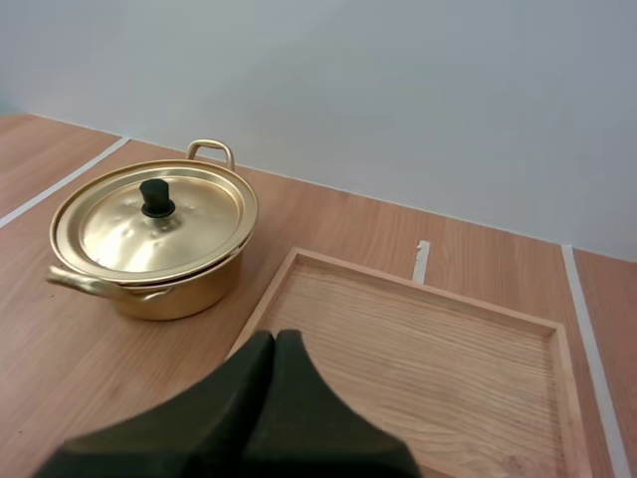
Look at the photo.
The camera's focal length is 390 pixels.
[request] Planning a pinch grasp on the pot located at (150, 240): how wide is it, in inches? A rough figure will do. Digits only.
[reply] 7
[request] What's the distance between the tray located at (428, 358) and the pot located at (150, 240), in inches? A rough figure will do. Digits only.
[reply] 10
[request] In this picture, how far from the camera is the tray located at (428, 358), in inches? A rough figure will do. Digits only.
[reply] 13
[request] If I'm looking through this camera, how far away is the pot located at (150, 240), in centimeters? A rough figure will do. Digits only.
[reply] 31
